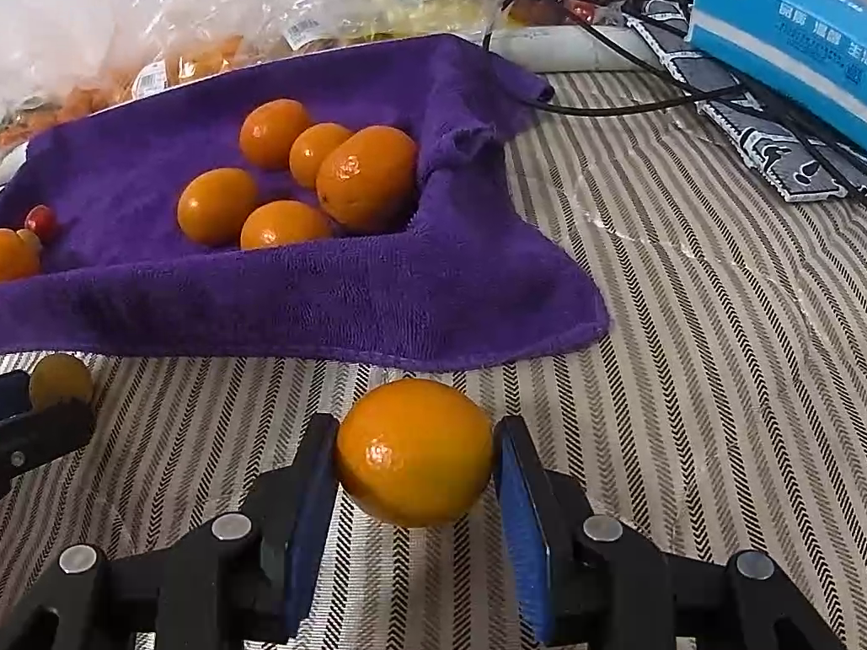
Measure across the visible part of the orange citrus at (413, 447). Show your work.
Physical span ≈ 3.2 cm
Opposite edges: (413, 378), (413, 526)
Span in the image = 526 - 378 = 148 px
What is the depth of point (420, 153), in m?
0.19
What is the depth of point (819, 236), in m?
0.17
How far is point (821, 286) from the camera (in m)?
0.15
